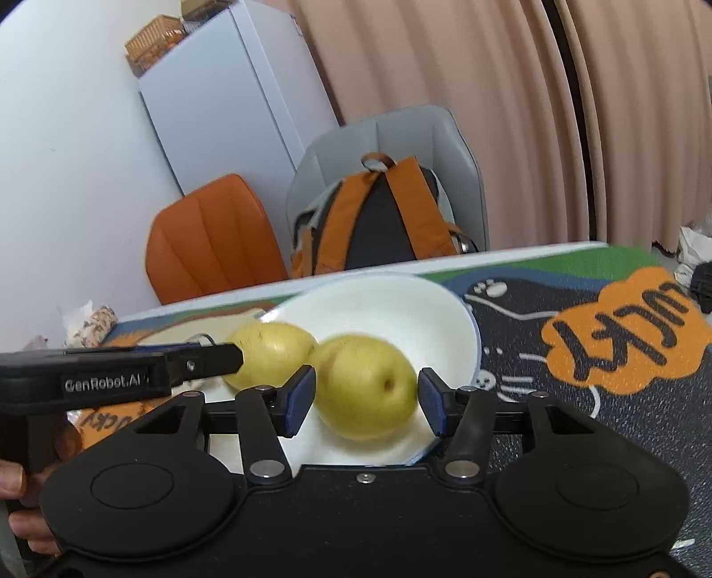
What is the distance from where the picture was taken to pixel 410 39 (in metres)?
1.01

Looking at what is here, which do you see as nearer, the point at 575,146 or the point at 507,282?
the point at 507,282

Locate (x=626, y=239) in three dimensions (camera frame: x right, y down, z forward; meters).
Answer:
(1.220, -0.249, 1.190)

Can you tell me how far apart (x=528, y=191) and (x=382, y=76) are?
0.77 meters

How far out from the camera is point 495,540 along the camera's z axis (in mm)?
38

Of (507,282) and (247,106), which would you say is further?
(247,106)

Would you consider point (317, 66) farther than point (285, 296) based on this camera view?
Yes

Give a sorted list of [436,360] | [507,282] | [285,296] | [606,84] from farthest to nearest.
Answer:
[606,84]
[285,296]
[507,282]
[436,360]

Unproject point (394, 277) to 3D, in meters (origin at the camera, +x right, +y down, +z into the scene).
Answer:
(0.023, -0.013, 0.274)

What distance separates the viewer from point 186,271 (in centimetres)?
100.3

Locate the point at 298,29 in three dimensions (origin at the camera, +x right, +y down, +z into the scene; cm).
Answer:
(-27.6, -107.9, 102.1)

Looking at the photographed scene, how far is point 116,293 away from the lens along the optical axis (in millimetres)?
822

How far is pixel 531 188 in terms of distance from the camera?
1237 mm

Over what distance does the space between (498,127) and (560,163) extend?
295mm

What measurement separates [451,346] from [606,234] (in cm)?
149.2

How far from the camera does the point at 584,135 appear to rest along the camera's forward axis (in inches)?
40.52

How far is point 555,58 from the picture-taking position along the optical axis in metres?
0.86

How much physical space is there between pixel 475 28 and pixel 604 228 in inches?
39.70

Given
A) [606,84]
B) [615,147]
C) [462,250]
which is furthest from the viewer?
[615,147]

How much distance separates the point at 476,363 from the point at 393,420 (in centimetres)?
5.9

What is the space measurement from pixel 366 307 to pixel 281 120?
0.84 m

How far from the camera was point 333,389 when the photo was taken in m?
0.14

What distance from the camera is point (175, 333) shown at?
1.430 ft
